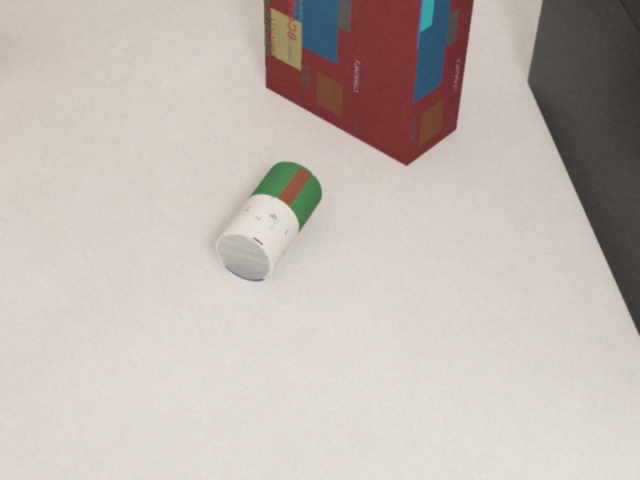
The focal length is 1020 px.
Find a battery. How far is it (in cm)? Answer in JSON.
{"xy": [269, 221], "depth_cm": 41.4}
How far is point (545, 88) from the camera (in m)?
0.501
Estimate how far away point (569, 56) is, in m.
0.464
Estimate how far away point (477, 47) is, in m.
0.554
